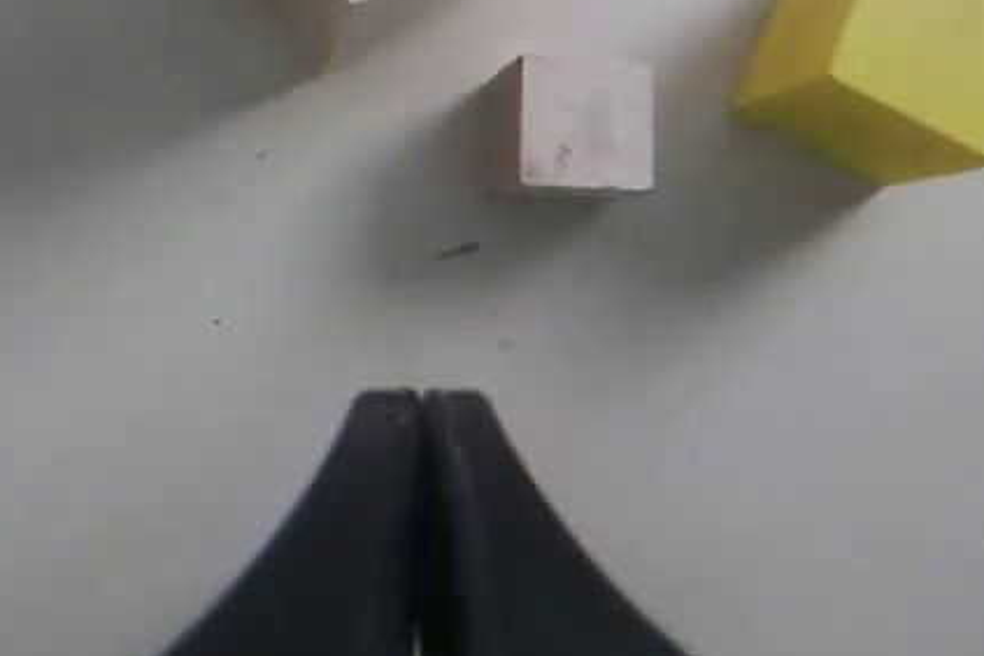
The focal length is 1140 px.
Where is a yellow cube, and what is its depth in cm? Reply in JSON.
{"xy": [906, 38], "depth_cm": 33.4}
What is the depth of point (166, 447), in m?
0.335
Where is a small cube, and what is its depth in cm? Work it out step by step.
Pixel: (571, 119)
Opposite edges: (492, 125), (652, 125)
Size in the image = 652 - 492 = 160 px
True size ≈ 4.8 cm
Distance from the camera = focal length * true size / size in the image = 1140 * 4.8 / 160 = 34.2 cm
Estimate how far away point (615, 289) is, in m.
0.368
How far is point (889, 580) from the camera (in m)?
0.372
